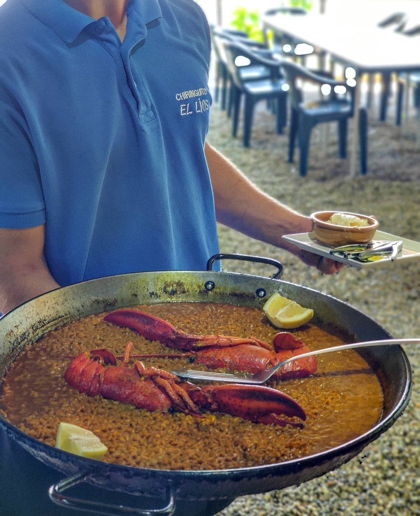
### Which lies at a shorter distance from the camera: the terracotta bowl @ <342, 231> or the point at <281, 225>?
the terracotta bowl @ <342, 231>

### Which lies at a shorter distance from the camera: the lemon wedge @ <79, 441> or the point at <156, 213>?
the lemon wedge @ <79, 441>

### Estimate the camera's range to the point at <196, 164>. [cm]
about 164.4 cm

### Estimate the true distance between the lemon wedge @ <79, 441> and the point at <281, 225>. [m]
about 0.683 m

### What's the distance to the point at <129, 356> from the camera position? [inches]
about 51.6 in

